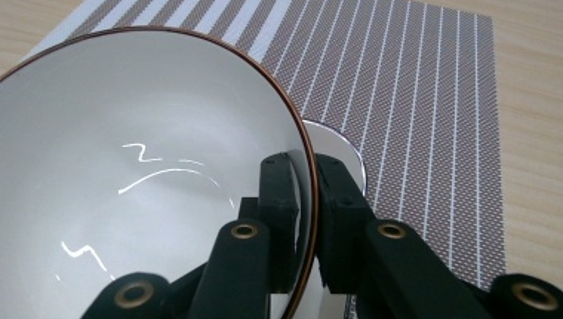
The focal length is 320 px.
Operator: More than 23 cm between the camera and the spot at pixel (88,196)? True or false?
Robot: False
Operator: Who's farther from the camera here, the spot at pixel (544,168) or the spot at pixel (212,110)?
Robot: The spot at pixel (544,168)
Operator: How far does the camera sit from the spot at pixel (159,63)?
Robot: 9.8 cm
Operator: Check: the spot at pixel (528,195) nearer than 13 cm to camera? True or false?
Robot: False
Operator: Looking at this photo, what's the depth of the spot at pixel (497,149)?
Robot: 18.8 cm
